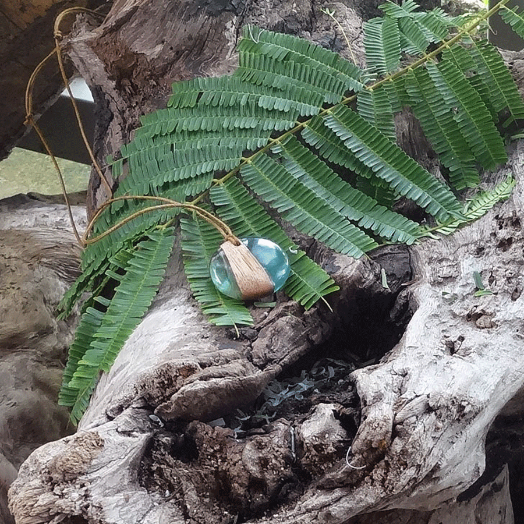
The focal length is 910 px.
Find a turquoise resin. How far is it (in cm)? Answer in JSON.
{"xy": [262, 255], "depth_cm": 44.3}
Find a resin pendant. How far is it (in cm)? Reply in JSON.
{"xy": [249, 268], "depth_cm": 43.3}
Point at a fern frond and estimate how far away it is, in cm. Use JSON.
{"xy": [123, 312], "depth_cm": 45.8}
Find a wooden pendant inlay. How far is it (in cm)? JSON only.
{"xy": [247, 271], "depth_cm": 43.4}
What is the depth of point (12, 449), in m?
0.60
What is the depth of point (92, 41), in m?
0.55
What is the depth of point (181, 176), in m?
0.48
